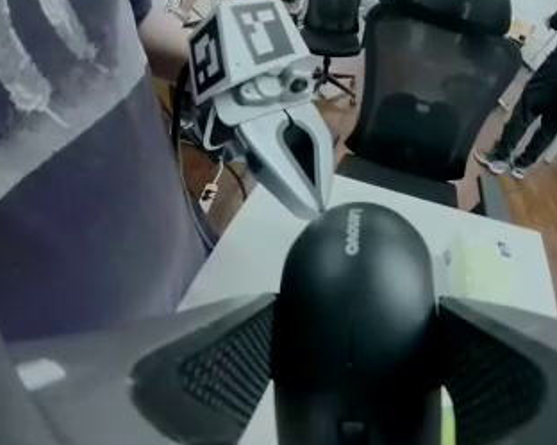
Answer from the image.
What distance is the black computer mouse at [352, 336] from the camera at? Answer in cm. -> Looks like 9.6 cm.
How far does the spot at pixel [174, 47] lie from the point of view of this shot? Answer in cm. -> Roughly 27.5 cm from the viewpoint.
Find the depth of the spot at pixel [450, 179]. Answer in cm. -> Roughly 89.0 cm from the viewpoint.
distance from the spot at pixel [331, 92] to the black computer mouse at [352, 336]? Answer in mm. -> About 2417 mm, straight-line.
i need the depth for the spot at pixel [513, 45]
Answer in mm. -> Close to 484 mm.
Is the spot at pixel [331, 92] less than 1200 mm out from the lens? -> No
